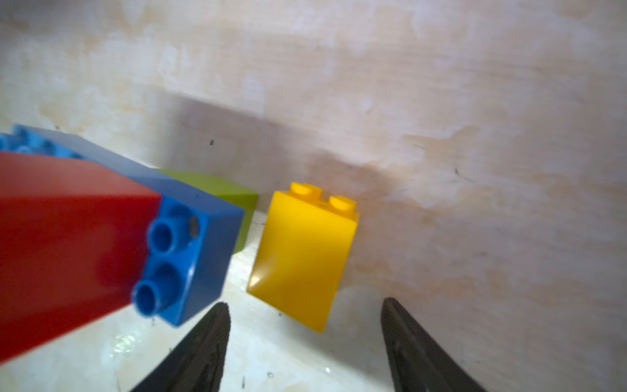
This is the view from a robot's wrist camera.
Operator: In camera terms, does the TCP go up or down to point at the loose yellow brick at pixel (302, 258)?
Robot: up
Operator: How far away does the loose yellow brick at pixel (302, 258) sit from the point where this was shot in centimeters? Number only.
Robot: 7.9
